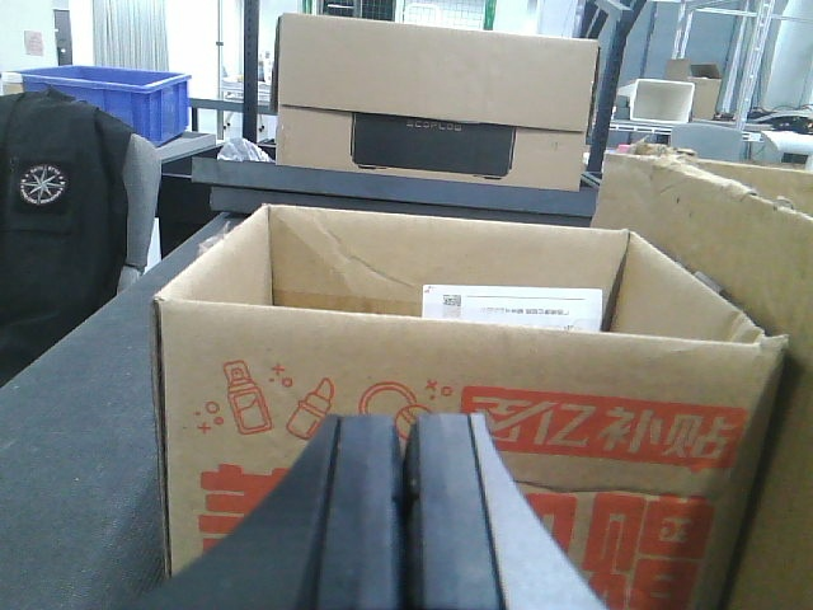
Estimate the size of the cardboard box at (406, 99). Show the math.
Actual size ≈ 45.3 cm
Edges: (277, 88), (588, 116)
Size in the image = √((588 - 277)² + (116 - 88)²) = 312 px
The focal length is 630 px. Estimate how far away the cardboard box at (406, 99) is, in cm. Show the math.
Depth = focal length · actual size / size in the image = 630 · 45.3 / 312 = 91.5 cm
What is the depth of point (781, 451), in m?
0.21
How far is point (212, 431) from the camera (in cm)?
21.7
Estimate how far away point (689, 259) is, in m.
0.30
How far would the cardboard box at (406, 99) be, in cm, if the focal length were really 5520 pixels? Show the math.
Depth = focal length · actual size / size in the image = 5520 · 45.3 / 312 = 801.5 cm
